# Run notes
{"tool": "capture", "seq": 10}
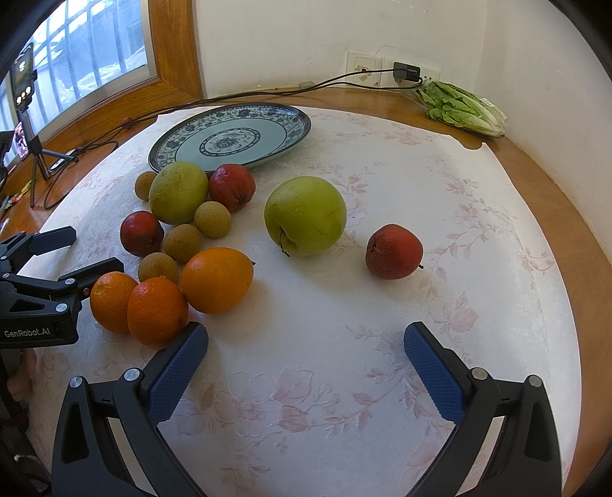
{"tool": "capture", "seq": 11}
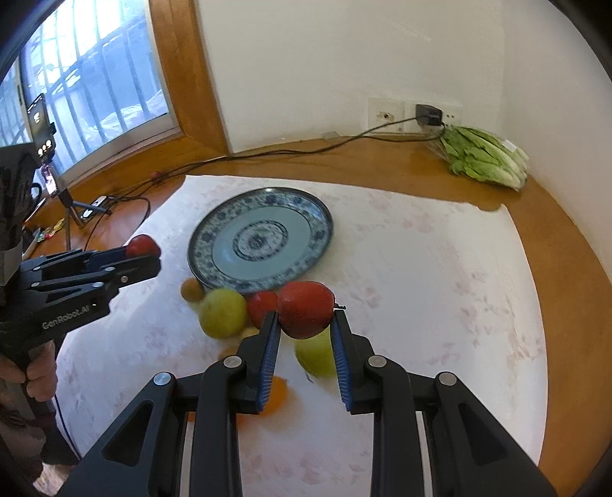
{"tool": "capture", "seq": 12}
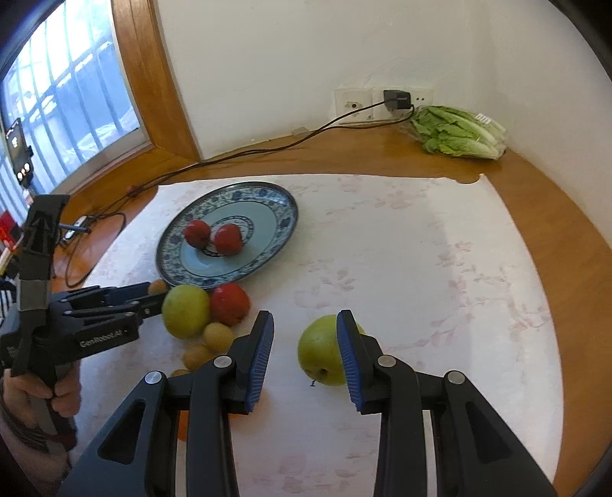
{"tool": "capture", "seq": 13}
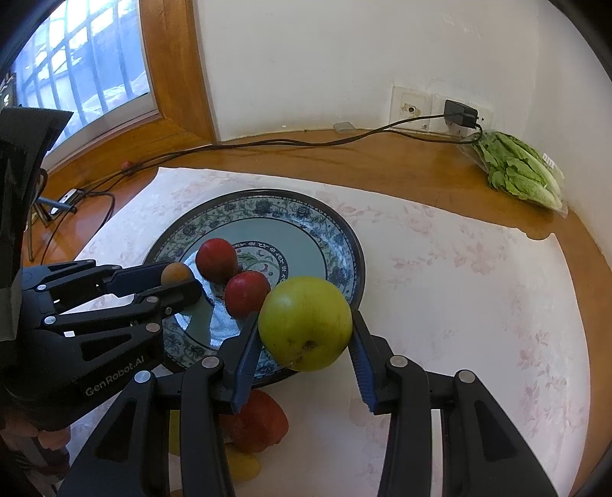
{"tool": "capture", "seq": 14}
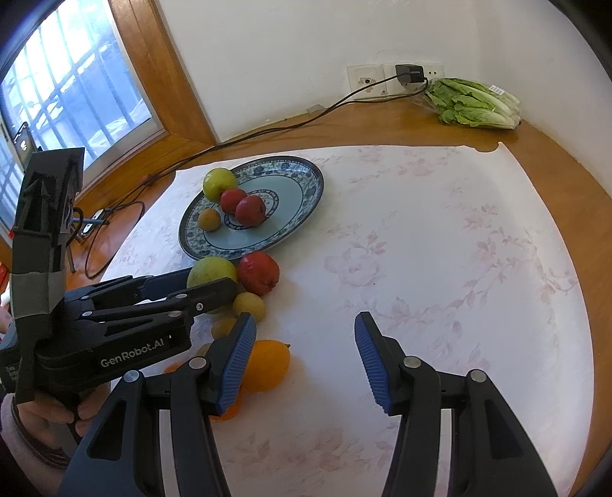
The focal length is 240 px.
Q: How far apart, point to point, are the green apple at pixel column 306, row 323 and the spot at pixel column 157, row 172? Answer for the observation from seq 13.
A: They're about 39.7 centimetres apart.
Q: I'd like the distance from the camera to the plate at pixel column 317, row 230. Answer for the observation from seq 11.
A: 27.2 centimetres.
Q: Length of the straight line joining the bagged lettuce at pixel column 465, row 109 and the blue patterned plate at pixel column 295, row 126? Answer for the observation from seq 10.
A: It's about 35.9 centimetres.
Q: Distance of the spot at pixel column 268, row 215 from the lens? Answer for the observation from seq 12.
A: 27.2 centimetres from the camera.
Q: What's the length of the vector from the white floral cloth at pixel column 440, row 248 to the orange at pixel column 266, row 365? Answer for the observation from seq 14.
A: Estimated: 16.0 centimetres.
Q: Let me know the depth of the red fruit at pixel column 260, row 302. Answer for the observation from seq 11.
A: That's 19.5 centimetres.
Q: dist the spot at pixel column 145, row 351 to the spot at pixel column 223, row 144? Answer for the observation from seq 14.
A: Best guess: 48.3 centimetres.
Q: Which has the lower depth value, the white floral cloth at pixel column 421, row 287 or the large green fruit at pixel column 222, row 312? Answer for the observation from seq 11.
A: The large green fruit is closer to the camera.
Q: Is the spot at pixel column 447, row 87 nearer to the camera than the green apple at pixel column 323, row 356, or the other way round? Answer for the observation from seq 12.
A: The nearer one is the green apple at pixel column 323, row 356.
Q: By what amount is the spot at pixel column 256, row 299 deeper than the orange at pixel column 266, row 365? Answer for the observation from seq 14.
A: Approximately 4.0 centimetres.
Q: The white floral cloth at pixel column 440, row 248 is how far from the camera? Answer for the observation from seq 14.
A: Somewhere near 17.6 centimetres.
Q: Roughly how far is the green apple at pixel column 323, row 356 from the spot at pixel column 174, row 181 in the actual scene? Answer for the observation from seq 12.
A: I get 48.9 centimetres.
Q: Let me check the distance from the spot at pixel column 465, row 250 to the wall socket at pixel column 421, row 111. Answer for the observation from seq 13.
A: It's about 33.8 centimetres.
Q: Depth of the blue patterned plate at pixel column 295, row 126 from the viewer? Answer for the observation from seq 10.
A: Roughly 23.6 centimetres.
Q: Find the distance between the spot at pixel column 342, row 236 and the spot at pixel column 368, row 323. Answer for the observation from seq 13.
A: It's about 6.9 centimetres.
